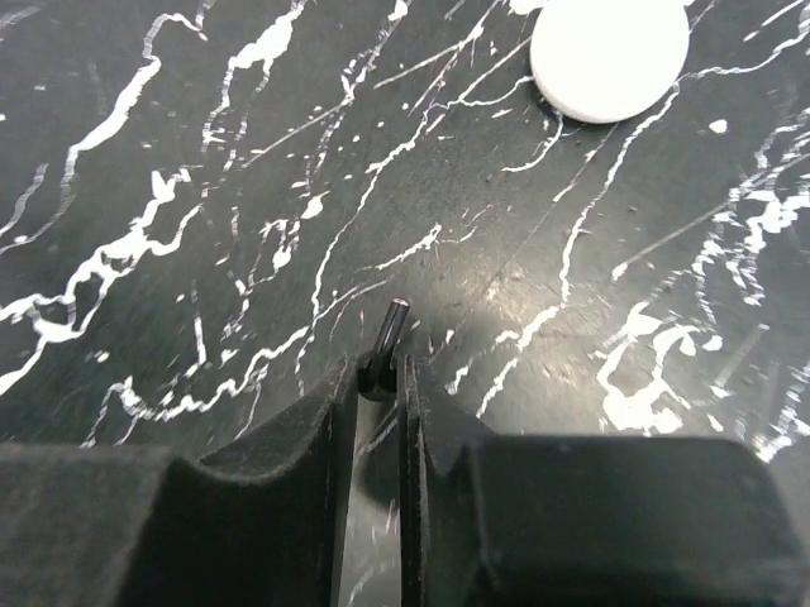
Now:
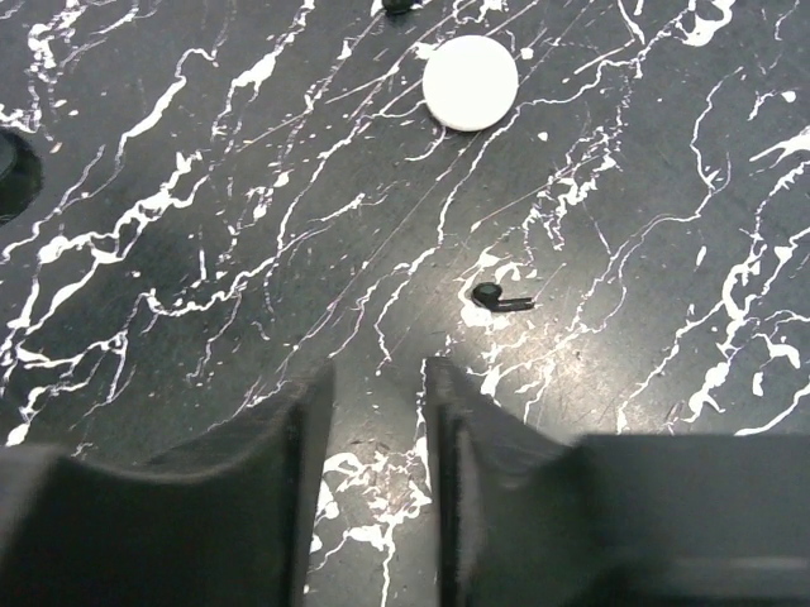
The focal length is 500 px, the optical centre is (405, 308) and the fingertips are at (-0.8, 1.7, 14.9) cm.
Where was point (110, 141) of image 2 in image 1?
[54, 158]
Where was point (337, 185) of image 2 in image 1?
[398, 213]
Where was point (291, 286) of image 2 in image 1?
[337, 371]
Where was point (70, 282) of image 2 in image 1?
[6, 370]
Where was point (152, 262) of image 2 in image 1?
[125, 338]
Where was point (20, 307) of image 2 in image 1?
out of view
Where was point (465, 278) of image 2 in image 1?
[607, 353]
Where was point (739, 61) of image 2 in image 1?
out of view
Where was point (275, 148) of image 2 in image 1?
[300, 160]
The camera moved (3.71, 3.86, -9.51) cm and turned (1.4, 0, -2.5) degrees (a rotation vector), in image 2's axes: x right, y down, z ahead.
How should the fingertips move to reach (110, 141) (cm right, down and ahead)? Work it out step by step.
Same point in image 1: (54, 158)
Lens distortion: small
Corrected for the turn = (54, 158) rotated by (-1.4, 0, 2.5) degrees = (63, 156)
Disparity in x = 63 − 110 = -47 px
Pixels from centre = 63 − 405 = -342 px
Depth = (focal length × move right − pixels from centre × move ahead) / disparity = (500 × 3.71 − (-342) × (-9.51)) / (-47) = (1855 − 3252.42) / (-47) = -1397.42 / (-47) = 29.7 cm
Right of the camera ≈ -17.8 cm
Down from the camera ≈ -10.0 cm
From the fingertips = (right, down, depth) − fingertips = (-17.8, -10.0, 29.7) − (-0.8, 1.7, 14.9) = (-17.0, -11.7, 14.8) cm
Is that point where the fingertips would close? no
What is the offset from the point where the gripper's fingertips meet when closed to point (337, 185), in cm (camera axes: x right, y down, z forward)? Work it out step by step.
Same point in image 1: (398, 213)
Lens distortion: small
Corrected for the turn = (398, 213) rotated by (-1.4, 0, 2.5) degrees = (402, 225)
Disparity in x = 402 − 337 = 65 px
Pixels from centre = 402 − 405 = -3 px
Depth = (focal length × move right − pixels from centre × move ahead) / disparity = (500 × 3.71 − (-3) × (-9.51)) / 65 = (1855 − 28.53) / 65 = 1826.47 / 65 = 28.1 cm
Right of the camera = (x − centre x) × depth / focal length = (337 − 405) × 28.1 / 500 = -3.8 cm
Down from the camera = (y − centre y) × depth / focal length = (185 − 308) × 28.1 / 500 = -6.9 cm
From the fingertips = (right, down, depth) − fingertips = (-3.8, -6.9, 28.1) − (-0.8, 1.7, 14.9) = (-3.0, -8.6, 13.2) cm
Is that point where the fingertips would close? no
